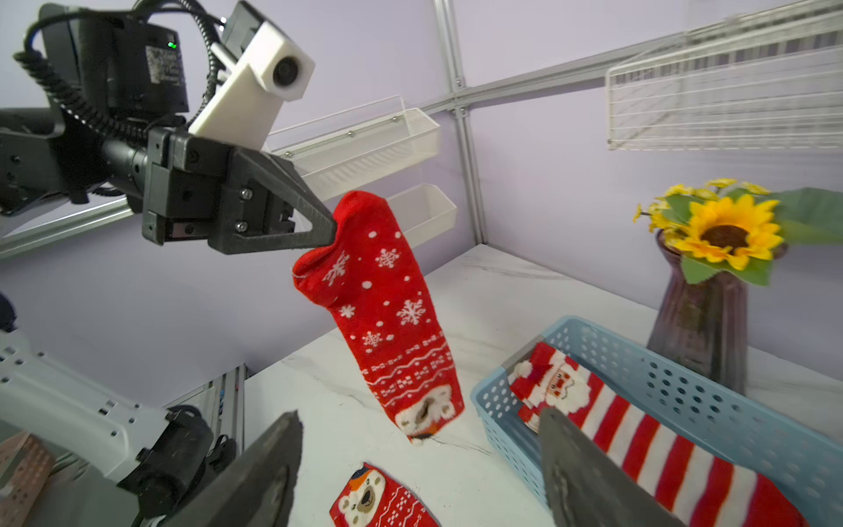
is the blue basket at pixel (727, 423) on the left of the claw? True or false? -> False.
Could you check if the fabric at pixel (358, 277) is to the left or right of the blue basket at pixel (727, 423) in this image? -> Left.
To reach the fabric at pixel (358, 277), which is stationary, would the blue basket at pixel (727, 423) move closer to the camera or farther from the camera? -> Closer.
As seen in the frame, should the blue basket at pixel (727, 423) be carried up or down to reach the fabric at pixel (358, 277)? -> Up.
